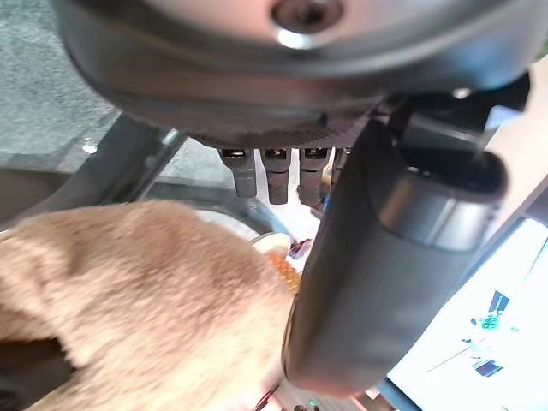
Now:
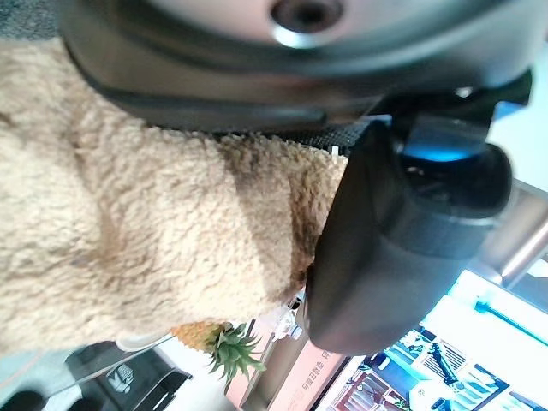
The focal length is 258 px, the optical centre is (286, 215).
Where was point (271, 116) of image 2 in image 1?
on the gripper
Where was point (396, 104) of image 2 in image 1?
on the gripper
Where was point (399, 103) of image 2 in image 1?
on the gripper
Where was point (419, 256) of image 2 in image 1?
moved
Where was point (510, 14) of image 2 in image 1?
on the gripper
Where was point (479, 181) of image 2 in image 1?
on the gripper
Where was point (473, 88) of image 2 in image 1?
on the gripper
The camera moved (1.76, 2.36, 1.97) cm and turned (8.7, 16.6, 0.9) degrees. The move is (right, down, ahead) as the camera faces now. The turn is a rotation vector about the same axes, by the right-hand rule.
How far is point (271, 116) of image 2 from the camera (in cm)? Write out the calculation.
In image 1: it moves with the camera, so can't triangulate
Depth by eye ≈ 5.9 cm
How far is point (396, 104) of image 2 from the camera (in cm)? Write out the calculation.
In image 1: it moves with the camera, so can't triangulate
Depth by eye ≈ 5.4 cm
